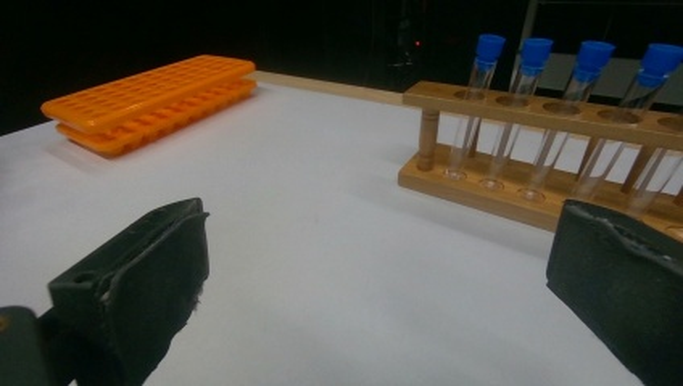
[request] Tell me how wide the blue cap at (x=596, y=52) is. Tell me briefly.
[reply] Something like 0.015m.
[request] Which is at less depth: the orange rack at (x=116, y=116) or the wooden rack at (x=656, y=132)? Tell me briefly.
[reply] The wooden rack.
[request] Which sits closer to the camera, the test tube at (x=490, y=45) or the blue cap at (x=596, y=52), in this frame? Tell me briefly.
[reply] The blue cap, it seems.
